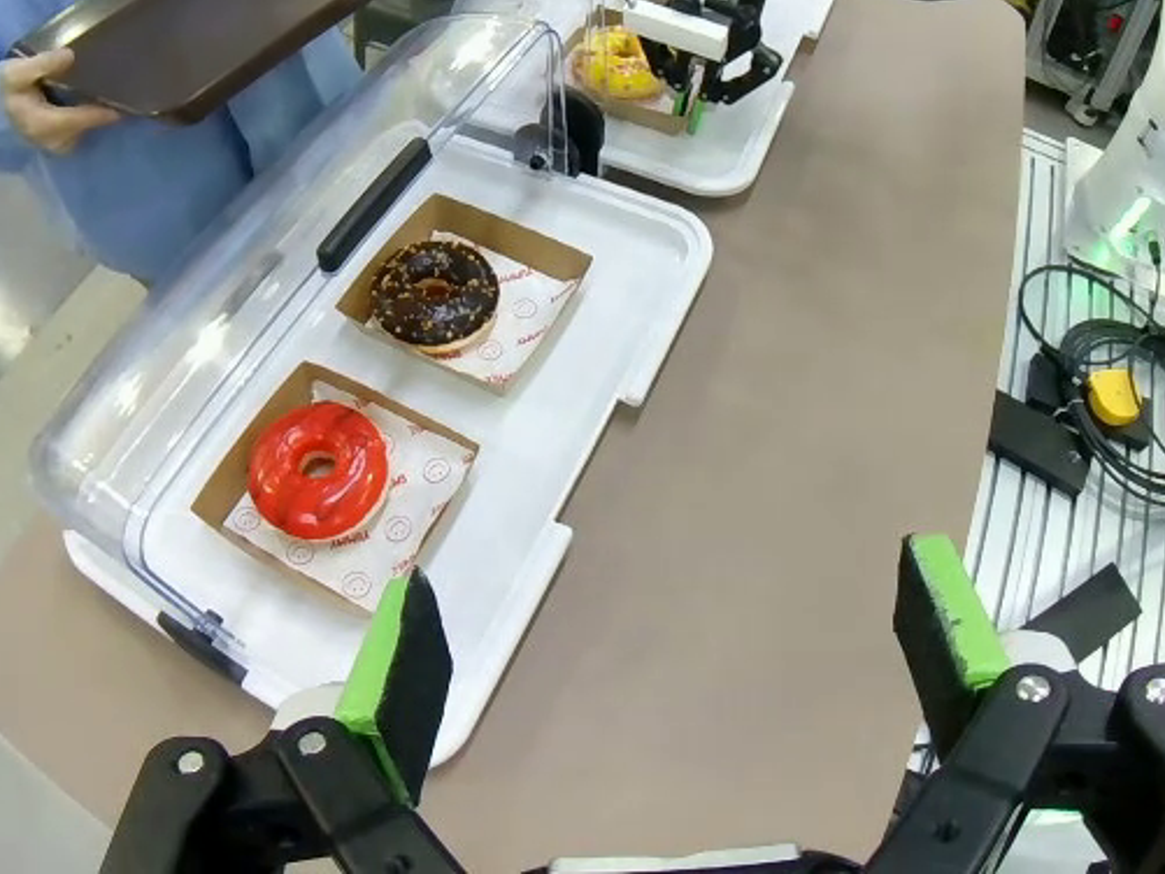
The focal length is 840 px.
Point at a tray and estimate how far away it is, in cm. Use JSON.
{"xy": [205, 15], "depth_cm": 53.0}
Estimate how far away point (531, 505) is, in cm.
52.4
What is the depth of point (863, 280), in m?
0.655
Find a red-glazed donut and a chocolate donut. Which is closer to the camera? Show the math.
Red-glazed donut: at (319, 466), depth ≈ 50.9 cm
Chocolate donut: at (438, 291), depth ≈ 58.9 cm
Compare the depths: 50.9 < 58.9
Closer: red-glazed donut
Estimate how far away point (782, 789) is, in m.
0.429
